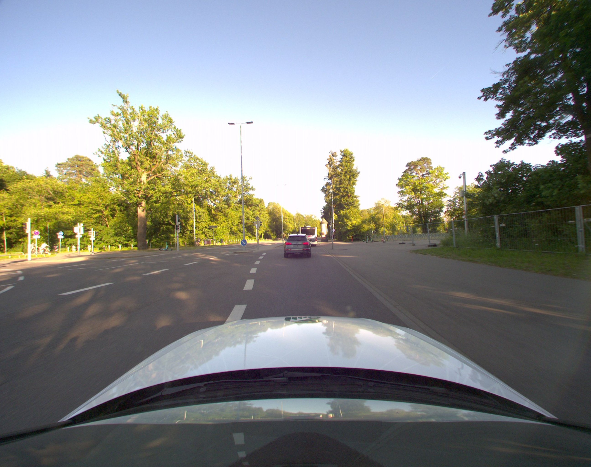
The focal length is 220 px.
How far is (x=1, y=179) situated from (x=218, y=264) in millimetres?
61663

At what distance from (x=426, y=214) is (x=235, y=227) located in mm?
52938

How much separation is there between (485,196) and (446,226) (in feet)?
11.0

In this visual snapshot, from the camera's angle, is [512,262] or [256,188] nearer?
[512,262]

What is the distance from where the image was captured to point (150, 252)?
22190 mm

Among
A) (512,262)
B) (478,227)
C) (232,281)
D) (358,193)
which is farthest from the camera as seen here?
(358,193)

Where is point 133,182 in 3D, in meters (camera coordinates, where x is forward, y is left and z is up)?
(25.24, 18.98, 5.65)

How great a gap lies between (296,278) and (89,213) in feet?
161

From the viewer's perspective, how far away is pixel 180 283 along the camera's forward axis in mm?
7004

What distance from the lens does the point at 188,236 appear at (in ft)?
149

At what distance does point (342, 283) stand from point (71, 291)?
7.68 m

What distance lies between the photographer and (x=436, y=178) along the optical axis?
6065 centimetres

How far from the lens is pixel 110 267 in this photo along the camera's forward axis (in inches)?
442

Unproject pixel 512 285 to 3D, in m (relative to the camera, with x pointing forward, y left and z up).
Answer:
(5.30, -5.09, -1.26)

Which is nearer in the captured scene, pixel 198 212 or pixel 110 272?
pixel 110 272

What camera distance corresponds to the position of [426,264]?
9090 mm

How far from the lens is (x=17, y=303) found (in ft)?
16.4

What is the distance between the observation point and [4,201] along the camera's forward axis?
31.5 m

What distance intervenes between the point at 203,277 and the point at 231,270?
58.9 inches

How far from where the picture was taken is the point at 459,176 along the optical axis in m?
17.9

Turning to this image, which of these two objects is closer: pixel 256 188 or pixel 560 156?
pixel 560 156

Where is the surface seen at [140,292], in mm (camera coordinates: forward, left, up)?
(6028, 4329, -1612)

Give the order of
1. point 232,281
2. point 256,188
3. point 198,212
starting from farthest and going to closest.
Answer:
point 256,188 → point 198,212 → point 232,281
